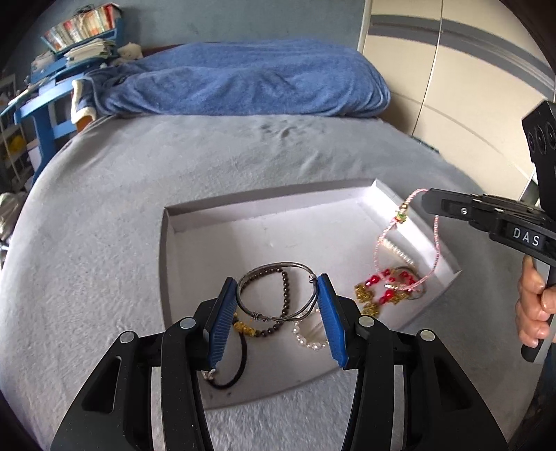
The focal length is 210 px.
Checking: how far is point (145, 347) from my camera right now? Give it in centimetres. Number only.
6.4

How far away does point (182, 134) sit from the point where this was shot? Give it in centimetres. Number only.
45.8

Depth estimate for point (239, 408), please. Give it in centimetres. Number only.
11.0

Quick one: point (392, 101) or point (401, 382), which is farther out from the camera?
point (392, 101)

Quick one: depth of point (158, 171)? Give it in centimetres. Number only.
32.0

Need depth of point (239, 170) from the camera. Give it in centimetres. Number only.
34.5

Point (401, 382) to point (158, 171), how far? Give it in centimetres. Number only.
43.5

